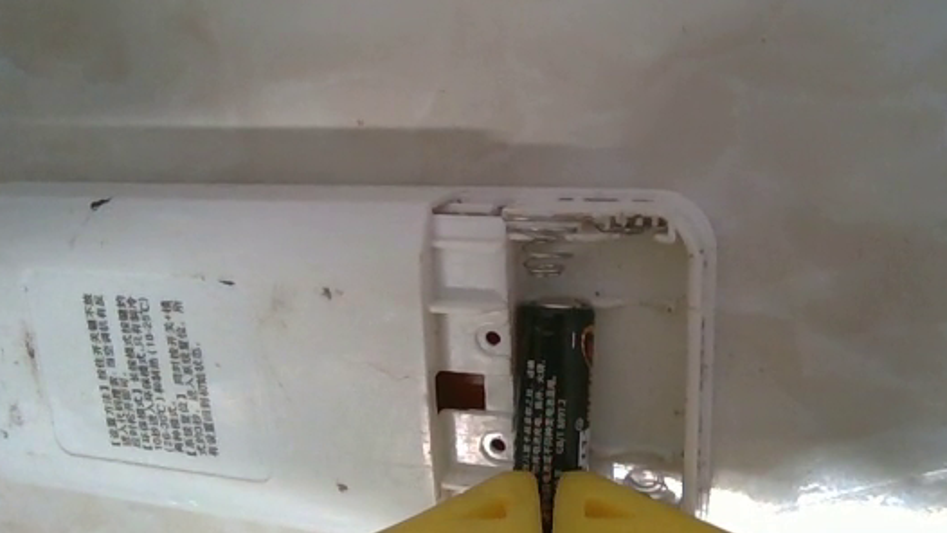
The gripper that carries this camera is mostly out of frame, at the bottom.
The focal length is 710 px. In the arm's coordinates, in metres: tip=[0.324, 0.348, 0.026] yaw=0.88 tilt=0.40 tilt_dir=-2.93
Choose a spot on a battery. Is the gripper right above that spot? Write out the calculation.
Battery: pixel (551, 328)
Going straight down, the gripper lands at: (574, 454)
Error right in the picture ~ 0.000 m
Error up in the picture ~ 0.023 m
Picture right, in the arm's axes = (cos(yaw), sin(yaw)) = (cos(0.88), sin(0.88)) = (0.637, 0.771)
Picture up, in the arm's axes = (-sin(yaw), cos(yaw)) = (-0.771, 0.637)
Move = error right * picture right + error up * picture up = 0.000 * (0.637, 0.771) + 0.023 * (-0.771, 0.637) = (-0.018, 0.015) m
New position = tip + move = (0.324, 0.348) + (-0.018, 0.015) = (0.306, 0.363) m
Length of the move = sqrt((-0.018)**2 + 0.015**2) = 0.023 m
Lined up (within 0.02 m)? 0.023 >= 0.02, so no
